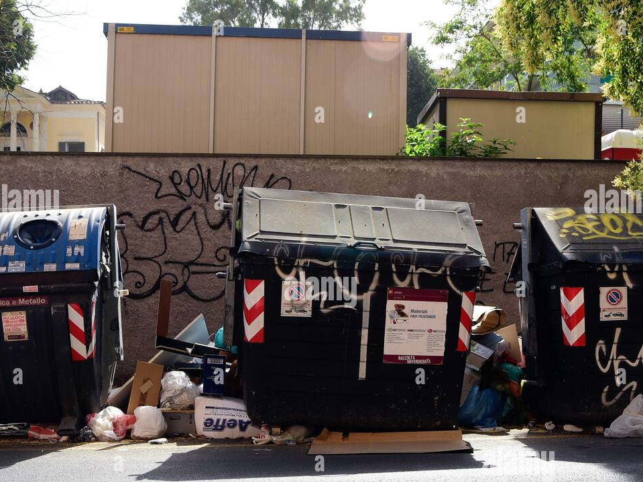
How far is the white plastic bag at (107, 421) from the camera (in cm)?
684.8
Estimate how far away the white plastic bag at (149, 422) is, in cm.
695.7
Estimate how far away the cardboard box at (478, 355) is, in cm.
741.4
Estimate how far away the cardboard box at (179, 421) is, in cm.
712.9
